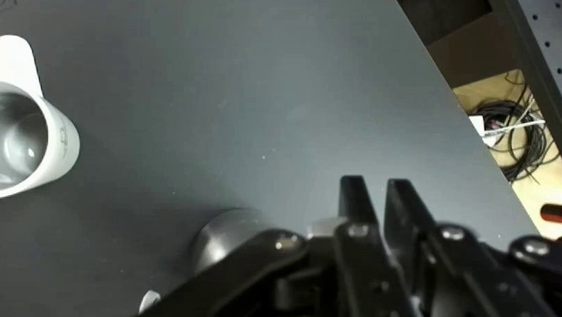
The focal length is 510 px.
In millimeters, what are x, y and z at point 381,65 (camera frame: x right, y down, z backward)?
(106, -99, -537)

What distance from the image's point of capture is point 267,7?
0.52 m

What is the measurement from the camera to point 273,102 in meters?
0.52

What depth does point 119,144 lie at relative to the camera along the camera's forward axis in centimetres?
49.1

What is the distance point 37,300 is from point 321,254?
0.44 meters

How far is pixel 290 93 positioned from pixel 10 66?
254mm

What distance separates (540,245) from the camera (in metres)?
0.12

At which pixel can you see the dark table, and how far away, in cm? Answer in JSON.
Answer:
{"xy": [200, 42], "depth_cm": 50.5}

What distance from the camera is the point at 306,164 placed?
1.714 ft

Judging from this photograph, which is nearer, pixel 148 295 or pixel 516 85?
pixel 148 295

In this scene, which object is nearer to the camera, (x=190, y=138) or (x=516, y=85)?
(x=190, y=138)

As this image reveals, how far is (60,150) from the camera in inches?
15.26

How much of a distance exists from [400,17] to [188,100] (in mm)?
241

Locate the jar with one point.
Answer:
(229, 234)

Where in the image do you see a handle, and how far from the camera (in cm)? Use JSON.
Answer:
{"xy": [14, 63], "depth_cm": 38.3}

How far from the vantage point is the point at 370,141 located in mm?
535

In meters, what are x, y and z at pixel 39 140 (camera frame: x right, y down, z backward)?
(-0.224, -0.017, -0.474)

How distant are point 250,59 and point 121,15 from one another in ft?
0.43

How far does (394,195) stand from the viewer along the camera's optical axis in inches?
6.37

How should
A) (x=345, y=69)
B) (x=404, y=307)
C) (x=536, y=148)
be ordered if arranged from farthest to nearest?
(x=536, y=148), (x=345, y=69), (x=404, y=307)
